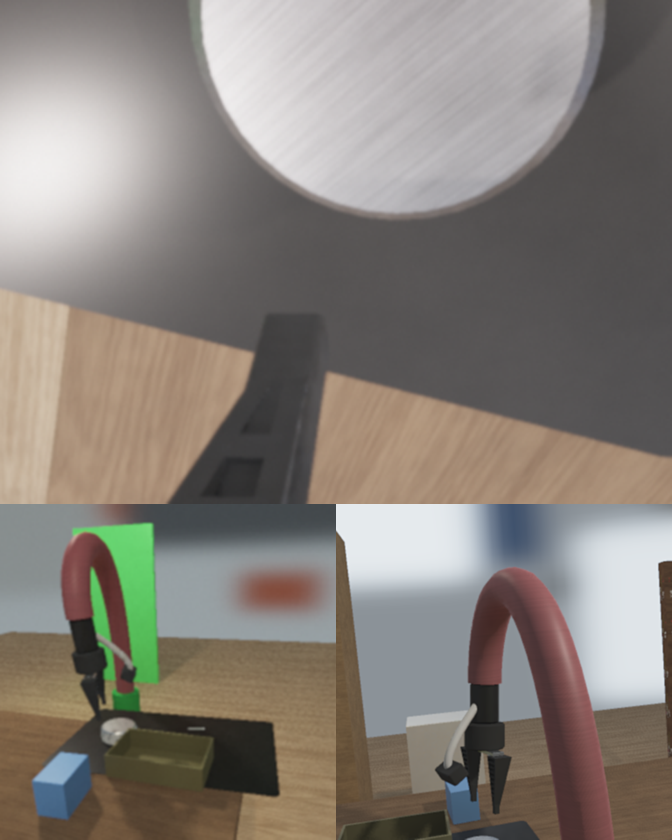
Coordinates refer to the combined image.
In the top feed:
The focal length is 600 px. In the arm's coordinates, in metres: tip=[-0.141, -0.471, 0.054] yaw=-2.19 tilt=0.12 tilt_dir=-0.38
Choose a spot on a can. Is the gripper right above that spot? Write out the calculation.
Can: at (398, 30)
Spot straight below the gripper: (511, 134)
Offset right in the picture ≈ -0.029 m
Offset up in the picture ≈ 0.034 m
Picture right, in the arm's axes = (cos(yaw), sin(yaw)) = (cos(-2.19), sin(-2.19)) = (-0.580, -0.814)
Picture up, in the arm's axes = (-sin(yaw), cos(yaw)) = (0.814, -0.580)
Move = offset right × picture right + offset up × picture up = -0.029 × (-0.580, -0.814) + 0.034 × (0.814, -0.580) = (0.044, 0.004) m
Goal = tip + move = (-0.141, -0.471) + (0.044, 0.004) = (-0.097, -0.467) m
Distance to move = √(0.044² + 0.004²) = 0.044 m
Lined up (within 0.02 m)? 0.044 ≥ 0.02, so no
